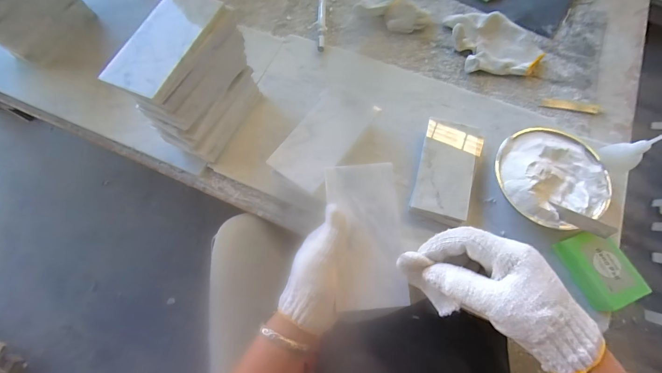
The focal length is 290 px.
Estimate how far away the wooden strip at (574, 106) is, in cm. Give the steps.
Endpoints: (541, 101), (600, 110)
Physical size ≈ 10.3 cm
Size in pixels = √((600 - 541)² + (110 - 101)²) = 60 px
Distance = focal length × physical size / size in pixels = 290 × 10.3 / 60 = 49.8 cm
